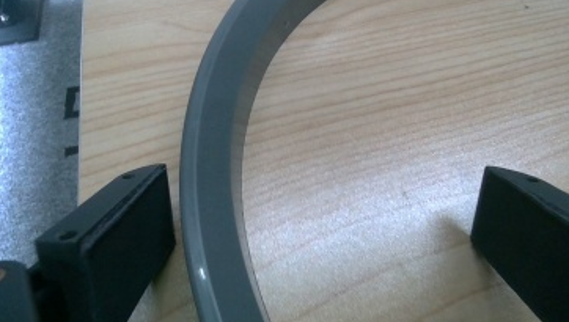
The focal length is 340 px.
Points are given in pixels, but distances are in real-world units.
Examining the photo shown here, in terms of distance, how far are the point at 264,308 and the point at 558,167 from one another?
10.5 centimetres

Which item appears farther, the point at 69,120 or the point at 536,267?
the point at 69,120

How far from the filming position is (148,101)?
0.411 feet

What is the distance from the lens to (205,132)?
0.098 meters

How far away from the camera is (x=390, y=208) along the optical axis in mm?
105

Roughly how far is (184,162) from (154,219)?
1.9 centimetres

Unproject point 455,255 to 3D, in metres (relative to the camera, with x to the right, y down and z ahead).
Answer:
(0.050, 0.028, 0.098)

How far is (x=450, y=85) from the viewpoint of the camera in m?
0.126

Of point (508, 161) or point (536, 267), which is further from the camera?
point (508, 161)

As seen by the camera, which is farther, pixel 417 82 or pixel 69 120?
pixel 69 120

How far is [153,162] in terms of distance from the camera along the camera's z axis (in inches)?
4.48

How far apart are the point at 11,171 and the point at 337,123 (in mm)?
948

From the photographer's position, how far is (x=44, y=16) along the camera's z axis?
1.055m

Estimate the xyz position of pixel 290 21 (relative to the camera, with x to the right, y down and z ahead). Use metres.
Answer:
(0.002, -0.055, 0.135)

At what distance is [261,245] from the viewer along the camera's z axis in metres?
0.100

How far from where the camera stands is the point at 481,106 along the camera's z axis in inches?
4.80

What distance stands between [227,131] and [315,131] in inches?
1.28

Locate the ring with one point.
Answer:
(216,176)
